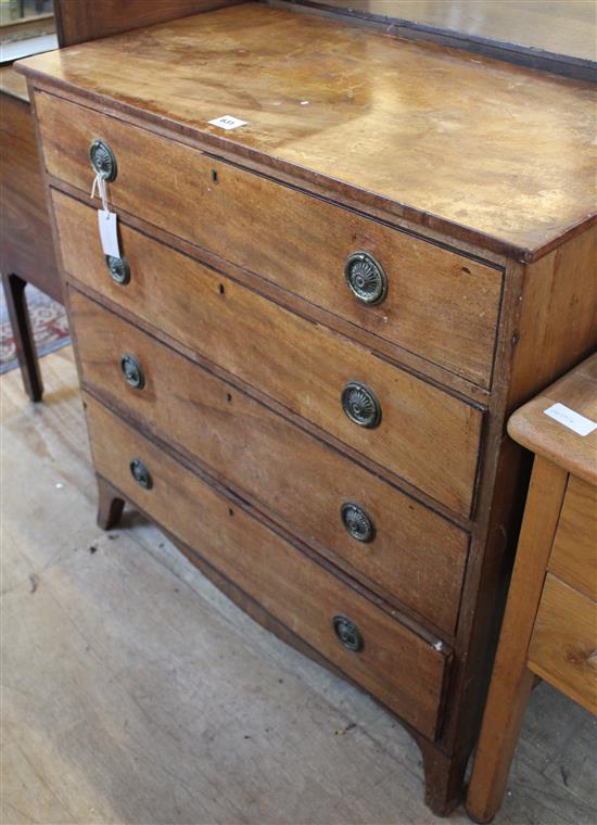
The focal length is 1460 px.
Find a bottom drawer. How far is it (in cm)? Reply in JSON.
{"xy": [276, 573], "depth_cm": 246.9}
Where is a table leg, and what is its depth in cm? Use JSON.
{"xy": [515, 643], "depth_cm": 211.6}
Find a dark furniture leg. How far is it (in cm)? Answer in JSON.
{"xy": [442, 778], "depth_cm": 234.7}
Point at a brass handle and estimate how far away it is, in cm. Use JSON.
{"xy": [366, 278], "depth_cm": 197.2}
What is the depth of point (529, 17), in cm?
240.6
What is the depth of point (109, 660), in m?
2.662
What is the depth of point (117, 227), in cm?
237.9
